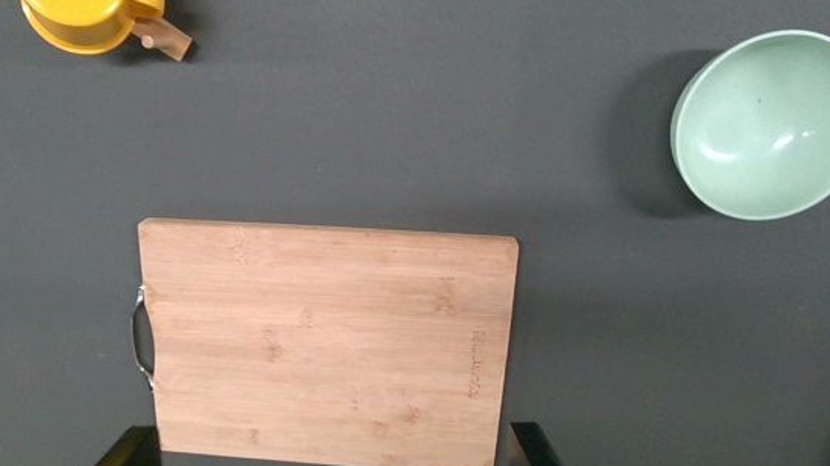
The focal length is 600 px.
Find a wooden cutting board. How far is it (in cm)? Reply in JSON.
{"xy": [316, 345], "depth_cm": 54.2}
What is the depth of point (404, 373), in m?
0.54
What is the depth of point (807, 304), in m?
0.51
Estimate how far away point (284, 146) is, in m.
0.50
